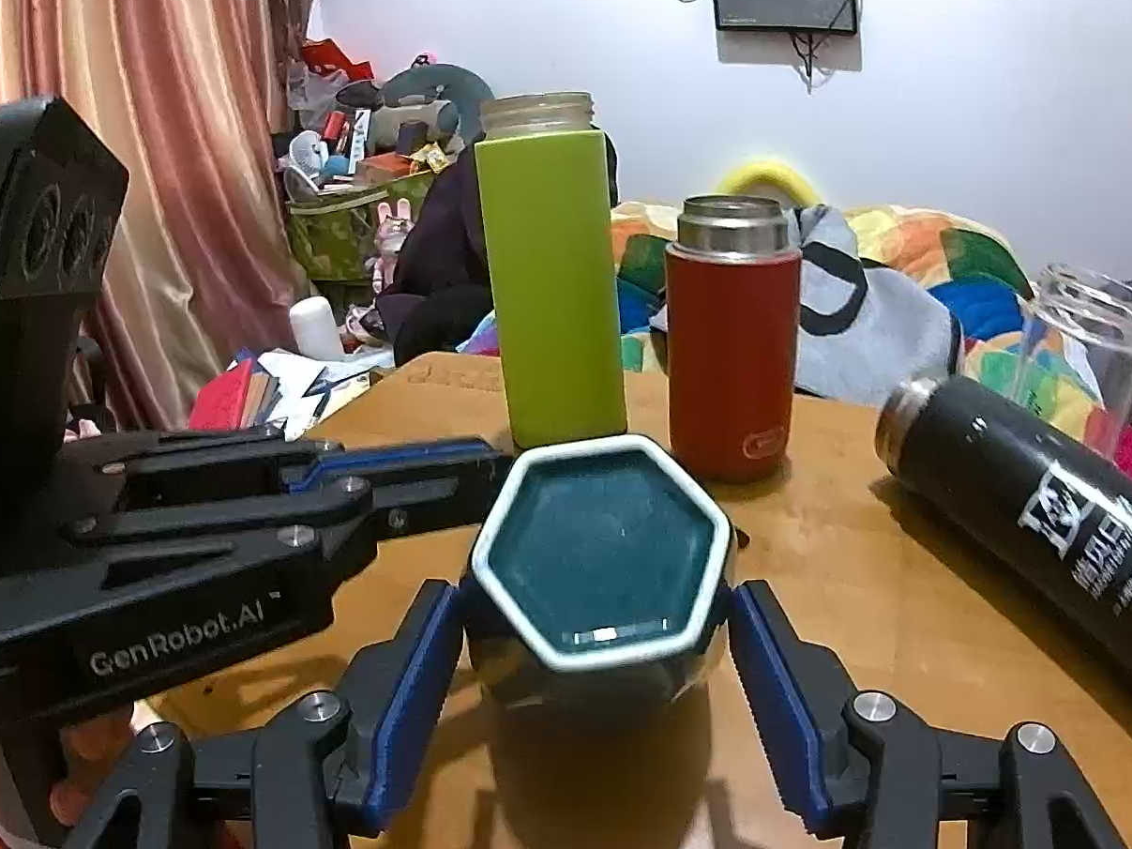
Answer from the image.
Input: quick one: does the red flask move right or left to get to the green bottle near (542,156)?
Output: left
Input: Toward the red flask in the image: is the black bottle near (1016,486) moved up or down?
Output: up
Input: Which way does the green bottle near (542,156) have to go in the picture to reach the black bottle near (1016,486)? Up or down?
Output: down
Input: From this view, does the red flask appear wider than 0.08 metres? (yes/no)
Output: No
